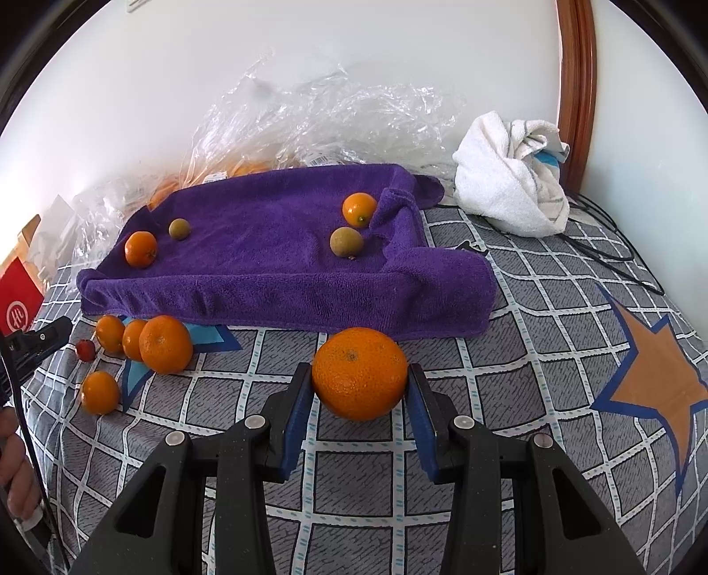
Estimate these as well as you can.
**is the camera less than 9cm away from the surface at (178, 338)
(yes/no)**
no

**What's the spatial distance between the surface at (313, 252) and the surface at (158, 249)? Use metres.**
I get 0.215m.

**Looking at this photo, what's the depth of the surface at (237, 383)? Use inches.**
5.8in.

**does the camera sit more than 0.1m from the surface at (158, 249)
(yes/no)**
yes

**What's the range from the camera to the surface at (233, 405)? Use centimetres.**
13.6cm from the camera.

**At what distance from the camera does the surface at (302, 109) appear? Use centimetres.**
33.8cm from the camera.

